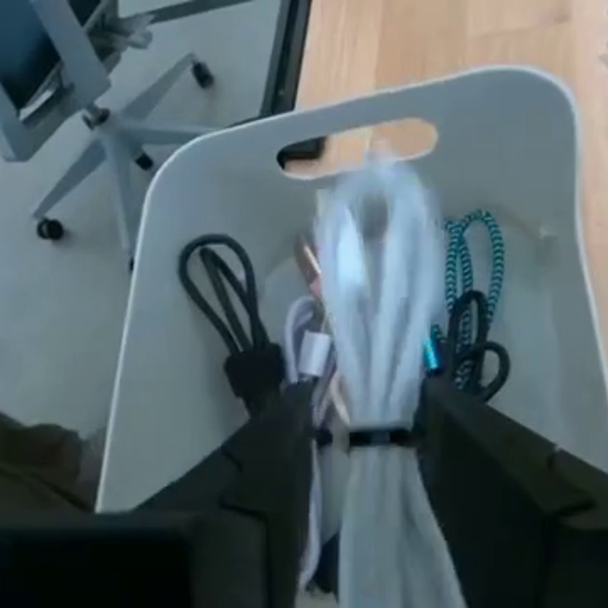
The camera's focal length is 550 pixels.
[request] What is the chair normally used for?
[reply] Sitting on
[request] if the hand moves 100 mm straight ahead, does it still fall short of the white plastic tray near 537,203
[reply] no
[request] Sideways, where's the white plastic tray near 537,203 compared to the fingertips?
[reply] I'd say 65 mm to the right.
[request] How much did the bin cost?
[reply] I can't tell the bin's price from the photo.
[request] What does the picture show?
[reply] A black gripper holds a bundled white cable over a light-coloured bin containing other coiled cables, with a wooden surface and an office chair behind.
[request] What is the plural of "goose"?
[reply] Geese
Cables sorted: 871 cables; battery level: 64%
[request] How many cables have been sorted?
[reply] 871 cables have been sorted.
